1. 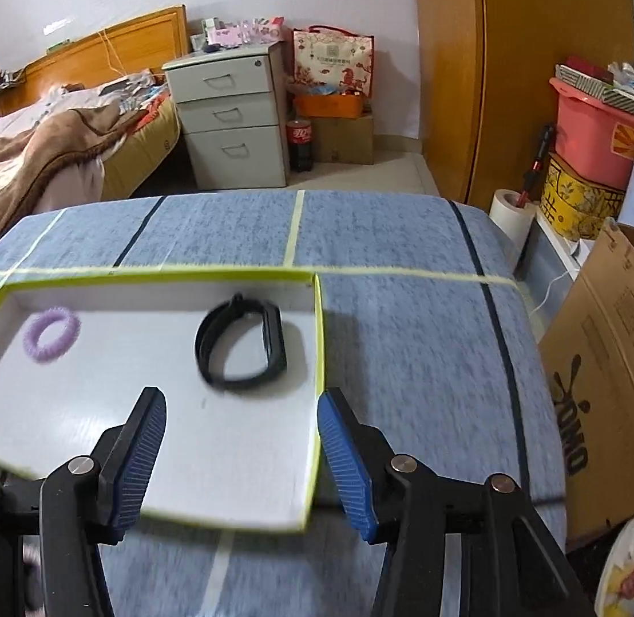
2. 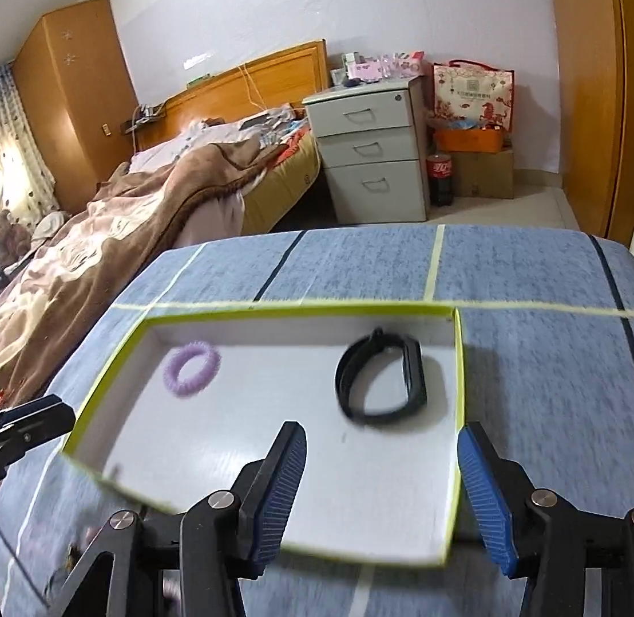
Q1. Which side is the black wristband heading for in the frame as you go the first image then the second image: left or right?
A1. right

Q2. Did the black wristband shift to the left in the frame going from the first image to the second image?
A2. no

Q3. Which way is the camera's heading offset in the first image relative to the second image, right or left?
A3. right

